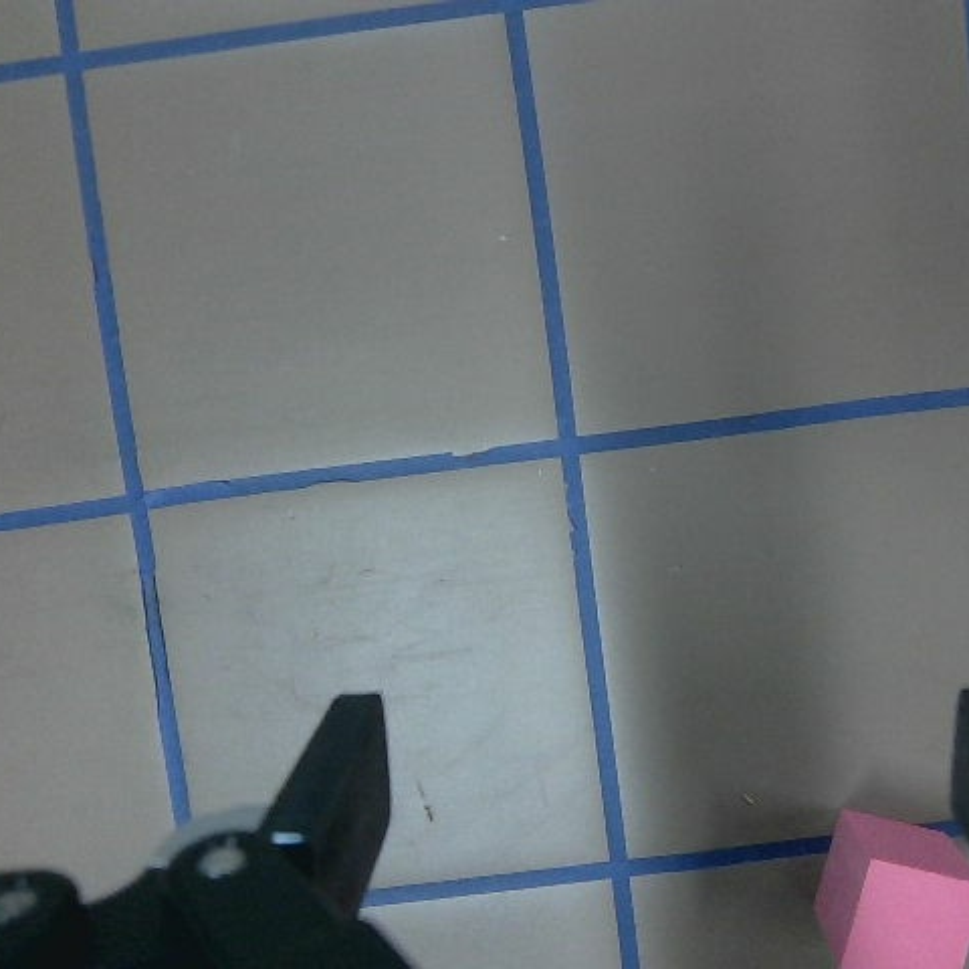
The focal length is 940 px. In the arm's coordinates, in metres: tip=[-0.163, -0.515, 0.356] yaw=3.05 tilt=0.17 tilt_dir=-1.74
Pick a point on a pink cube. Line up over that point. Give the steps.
Pink cube: at (901, 897)
Spot straight below the gripper: (631, 527)
Gap right in the picture ≈ 0.128 m
Gap up in the picture ≈ -0.179 m
Picture right, in the arm's axes = (cos(yaw), sin(yaw)) = (cos(3.05), sin(3.05)) = (-0.996, 0.091)
Picture up, in the arm's axes = (-sin(yaw), cos(yaw)) = (-0.091, -0.996)
Move = gap right × picture right + gap up × picture up = 0.128 × (-0.996, 0.091) + (-0.179) × (-0.091, -0.996) = (-0.111, 0.190) m
New position = tip + move = (-0.163, -0.515) + (-0.111, 0.190) = (-0.274, -0.325) m
Length of the move = √((-0.111)² + 0.190²) = 0.220 m
Lined up before the move (within 0.02 m)? 0.220 ≥ 0.02, so no
